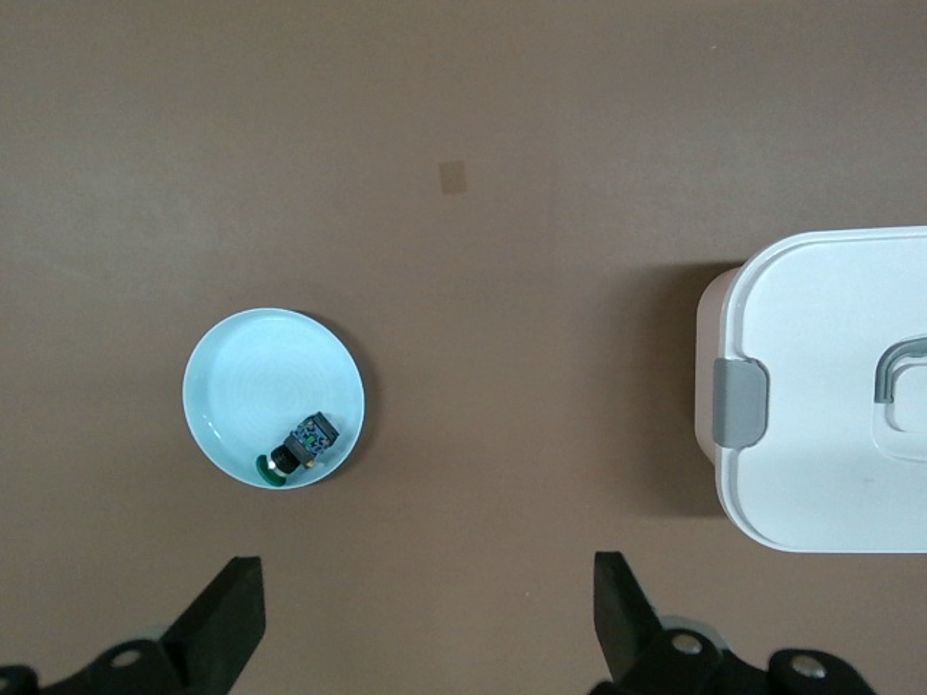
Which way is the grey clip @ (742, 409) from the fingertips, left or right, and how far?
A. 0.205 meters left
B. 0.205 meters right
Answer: B.
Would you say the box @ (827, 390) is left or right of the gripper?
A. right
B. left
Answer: A.
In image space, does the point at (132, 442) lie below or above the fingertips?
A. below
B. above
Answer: B.
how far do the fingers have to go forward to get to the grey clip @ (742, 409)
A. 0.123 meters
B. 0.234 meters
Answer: B.
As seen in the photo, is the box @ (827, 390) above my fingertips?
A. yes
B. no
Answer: A.
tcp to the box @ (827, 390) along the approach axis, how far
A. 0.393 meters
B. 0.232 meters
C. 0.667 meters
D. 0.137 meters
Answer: B.
